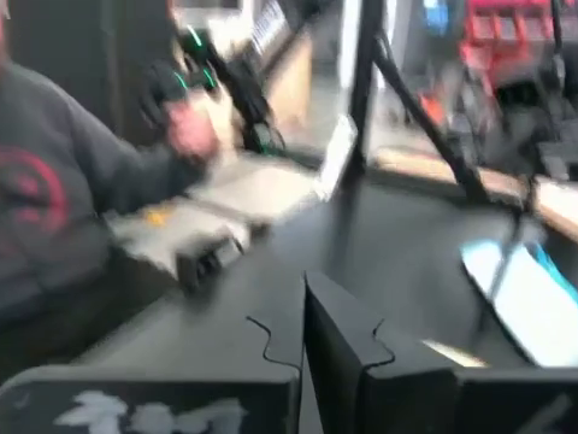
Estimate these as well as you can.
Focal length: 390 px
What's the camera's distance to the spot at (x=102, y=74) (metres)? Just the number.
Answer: 2.070
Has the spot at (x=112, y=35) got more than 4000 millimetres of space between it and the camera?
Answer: no
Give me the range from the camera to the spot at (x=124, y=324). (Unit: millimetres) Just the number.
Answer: 769
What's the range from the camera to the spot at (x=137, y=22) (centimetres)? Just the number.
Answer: 214.7
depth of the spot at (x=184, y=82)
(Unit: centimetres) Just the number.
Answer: 69.7
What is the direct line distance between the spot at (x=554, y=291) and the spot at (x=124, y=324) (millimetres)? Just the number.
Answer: 716
